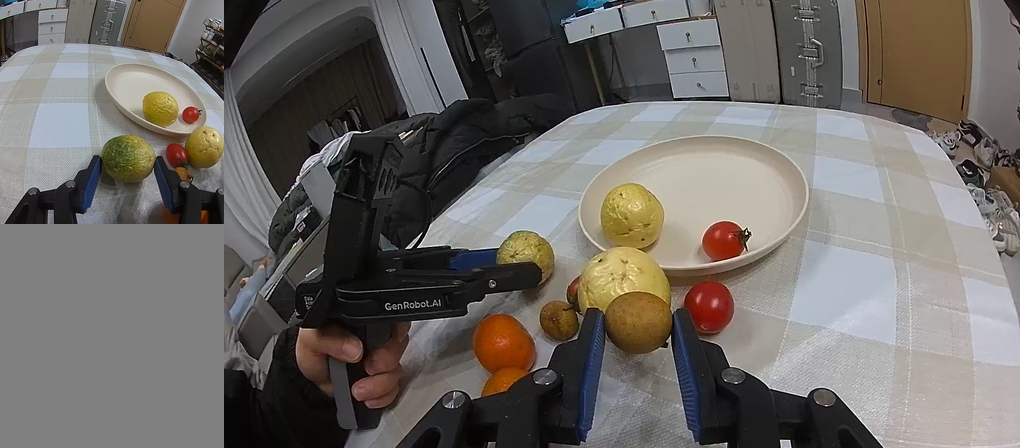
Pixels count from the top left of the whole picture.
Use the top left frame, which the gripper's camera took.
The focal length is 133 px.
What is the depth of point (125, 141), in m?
0.111
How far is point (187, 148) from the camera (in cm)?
14.6
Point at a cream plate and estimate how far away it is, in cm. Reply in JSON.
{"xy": [122, 71], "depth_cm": 25.4}
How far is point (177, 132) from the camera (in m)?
0.160
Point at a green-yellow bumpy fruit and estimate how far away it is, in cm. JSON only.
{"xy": [128, 158], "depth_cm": 10.2}
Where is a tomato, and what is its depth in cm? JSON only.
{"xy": [190, 115], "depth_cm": 20.5}
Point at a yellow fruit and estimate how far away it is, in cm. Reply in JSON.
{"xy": [160, 108], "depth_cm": 16.1}
